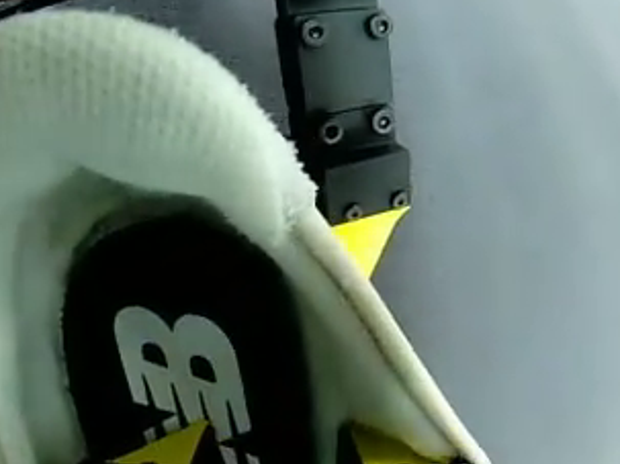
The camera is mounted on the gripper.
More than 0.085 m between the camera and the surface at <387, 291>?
Yes.

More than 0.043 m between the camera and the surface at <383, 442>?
Yes.

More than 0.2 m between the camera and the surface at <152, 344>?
No.

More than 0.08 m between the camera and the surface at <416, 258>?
Yes.

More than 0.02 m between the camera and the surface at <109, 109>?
Yes.

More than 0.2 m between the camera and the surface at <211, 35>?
No.

